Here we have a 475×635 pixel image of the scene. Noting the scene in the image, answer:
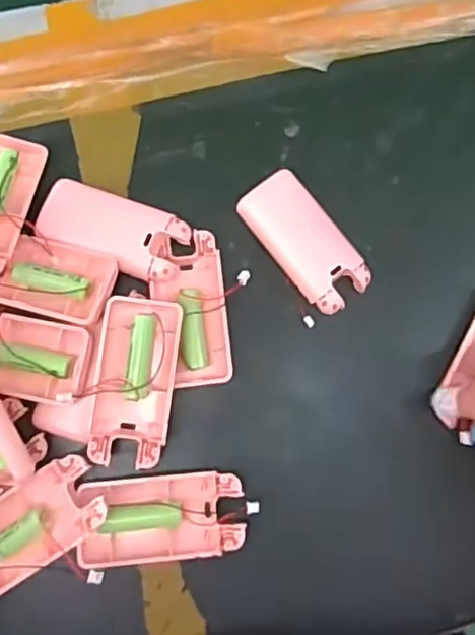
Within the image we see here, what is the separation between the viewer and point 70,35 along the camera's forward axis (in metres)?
0.41

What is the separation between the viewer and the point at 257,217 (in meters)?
0.42

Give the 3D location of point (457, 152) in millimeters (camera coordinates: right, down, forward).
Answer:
(154, -116, 442)

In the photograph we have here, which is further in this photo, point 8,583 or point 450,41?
point 450,41

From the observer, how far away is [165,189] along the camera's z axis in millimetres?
425

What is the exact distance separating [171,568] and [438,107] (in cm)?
34.9

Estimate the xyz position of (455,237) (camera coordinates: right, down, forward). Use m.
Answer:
(0.147, -0.055, 0.432)

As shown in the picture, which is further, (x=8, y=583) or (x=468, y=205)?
(x=468, y=205)

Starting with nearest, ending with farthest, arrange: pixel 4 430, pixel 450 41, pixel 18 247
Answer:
pixel 4 430 → pixel 18 247 → pixel 450 41

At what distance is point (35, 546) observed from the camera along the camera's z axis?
1.254ft

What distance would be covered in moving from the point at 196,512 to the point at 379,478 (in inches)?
4.47

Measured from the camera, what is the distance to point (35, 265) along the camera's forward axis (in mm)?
399

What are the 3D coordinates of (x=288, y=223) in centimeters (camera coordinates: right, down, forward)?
(3.3, -6.2, 41.6)

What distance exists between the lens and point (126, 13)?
41.0 centimetres

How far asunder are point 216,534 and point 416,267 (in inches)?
8.11

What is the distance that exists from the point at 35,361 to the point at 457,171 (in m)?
0.30

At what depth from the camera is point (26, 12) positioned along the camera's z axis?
41.0 centimetres

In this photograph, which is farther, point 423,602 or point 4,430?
point 423,602

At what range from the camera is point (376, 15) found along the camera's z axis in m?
0.43

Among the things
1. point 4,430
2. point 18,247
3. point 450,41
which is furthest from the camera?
point 450,41

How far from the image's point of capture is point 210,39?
0.41 metres

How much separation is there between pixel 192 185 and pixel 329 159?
9.5cm

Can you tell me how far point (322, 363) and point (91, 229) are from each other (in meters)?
0.17
